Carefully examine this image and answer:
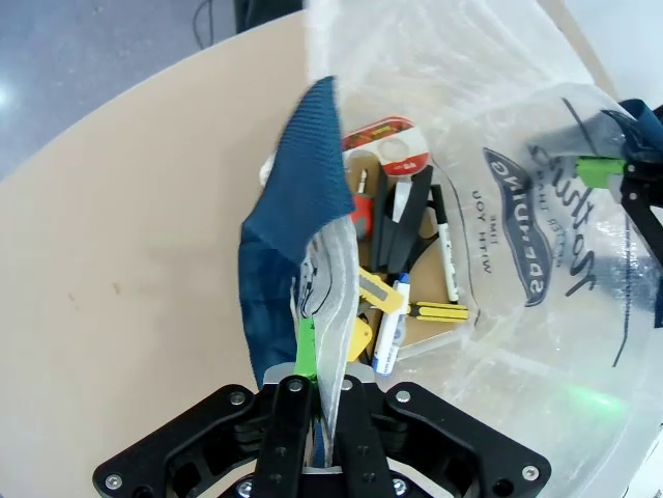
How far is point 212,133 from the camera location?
0.365 metres

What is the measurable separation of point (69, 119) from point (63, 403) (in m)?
1.265

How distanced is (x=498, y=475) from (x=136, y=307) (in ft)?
1.199

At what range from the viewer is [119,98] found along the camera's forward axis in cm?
34.7

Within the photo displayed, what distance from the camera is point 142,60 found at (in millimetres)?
1180

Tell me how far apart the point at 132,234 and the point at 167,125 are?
121mm

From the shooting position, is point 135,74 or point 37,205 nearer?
point 37,205

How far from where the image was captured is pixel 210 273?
36.3cm

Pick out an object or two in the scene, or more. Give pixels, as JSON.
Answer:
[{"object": "navy handle", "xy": [299, 167]}, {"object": "tape measure", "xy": [388, 145]}]

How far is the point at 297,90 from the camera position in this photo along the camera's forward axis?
0.382 meters

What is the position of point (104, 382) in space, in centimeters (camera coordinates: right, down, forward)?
(-24.4, 13.7, 33.7)

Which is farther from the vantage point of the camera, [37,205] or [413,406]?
[37,205]

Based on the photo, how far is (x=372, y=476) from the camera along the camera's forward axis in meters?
0.073

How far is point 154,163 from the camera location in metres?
0.354

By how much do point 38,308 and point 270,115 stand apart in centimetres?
33.6

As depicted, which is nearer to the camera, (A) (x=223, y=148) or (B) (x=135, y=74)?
(A) (x=223, y=148)

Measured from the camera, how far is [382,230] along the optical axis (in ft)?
0.986

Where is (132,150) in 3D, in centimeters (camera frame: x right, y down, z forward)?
(-21.0, -10.9, 35.0)
